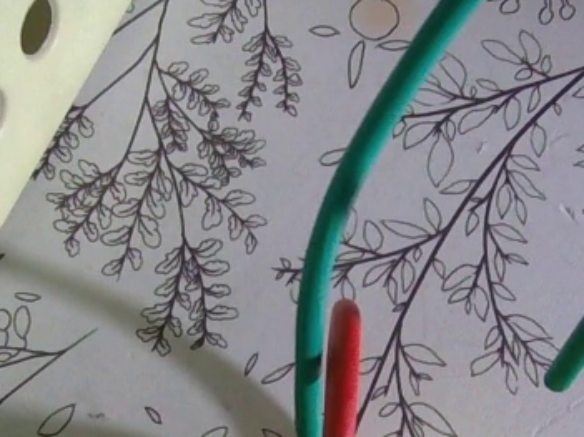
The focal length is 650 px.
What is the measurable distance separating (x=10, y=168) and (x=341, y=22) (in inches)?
2.41

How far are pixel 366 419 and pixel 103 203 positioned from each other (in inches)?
2.16

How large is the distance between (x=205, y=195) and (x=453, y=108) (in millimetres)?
45

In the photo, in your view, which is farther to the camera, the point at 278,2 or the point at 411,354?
the point at 278,2

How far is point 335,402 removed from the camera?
74 mm

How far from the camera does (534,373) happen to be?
9.9 centimetres

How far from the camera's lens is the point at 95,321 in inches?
4.00

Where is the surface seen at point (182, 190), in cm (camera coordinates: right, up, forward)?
(-1.8, 0.4, 10.9)

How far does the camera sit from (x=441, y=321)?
0.334ft

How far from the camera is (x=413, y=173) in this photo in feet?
0.361

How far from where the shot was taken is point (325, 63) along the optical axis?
11.7 centimetres

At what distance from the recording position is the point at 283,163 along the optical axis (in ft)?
0.362

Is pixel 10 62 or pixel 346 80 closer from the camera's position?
pixel 10 62

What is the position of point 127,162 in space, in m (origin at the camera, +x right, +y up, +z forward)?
(-0.027, 0.009, 0.110)

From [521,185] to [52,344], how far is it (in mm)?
81

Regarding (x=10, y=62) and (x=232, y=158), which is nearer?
(x=10, y=62)

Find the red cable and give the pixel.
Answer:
(341, 404)

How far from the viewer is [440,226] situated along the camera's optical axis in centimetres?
10.7
